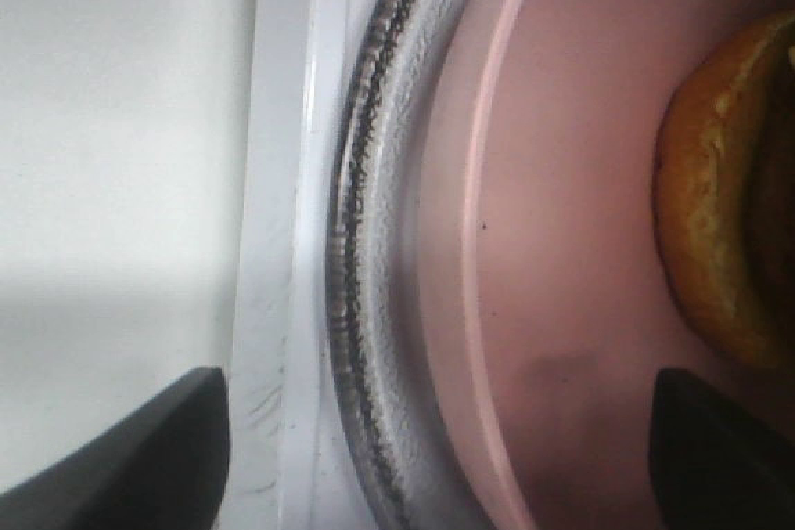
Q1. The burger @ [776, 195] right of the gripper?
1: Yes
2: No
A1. 1

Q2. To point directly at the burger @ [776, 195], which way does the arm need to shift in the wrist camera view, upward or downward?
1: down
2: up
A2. 2

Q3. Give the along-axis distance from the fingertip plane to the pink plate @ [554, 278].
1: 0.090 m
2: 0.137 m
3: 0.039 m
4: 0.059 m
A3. 4

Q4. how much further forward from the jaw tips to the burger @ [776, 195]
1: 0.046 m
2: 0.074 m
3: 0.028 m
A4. 2

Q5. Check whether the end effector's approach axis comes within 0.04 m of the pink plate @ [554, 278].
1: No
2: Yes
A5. 2

